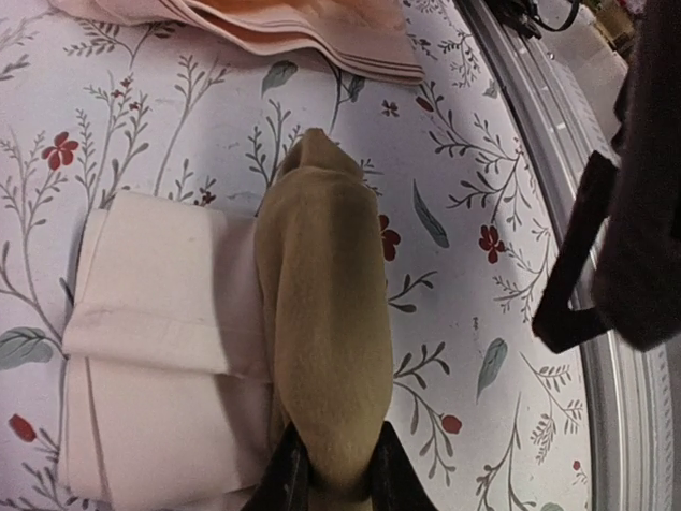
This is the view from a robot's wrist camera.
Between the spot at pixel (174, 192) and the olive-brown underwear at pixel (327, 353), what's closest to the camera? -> Should be the olive-brown underwear at pixel (327, 353).
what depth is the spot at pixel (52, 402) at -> About 0.077 m from the camera.
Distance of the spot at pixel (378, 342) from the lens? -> I'd say 0.080 m.
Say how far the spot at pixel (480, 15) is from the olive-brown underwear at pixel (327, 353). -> It comes to 0.328 m.
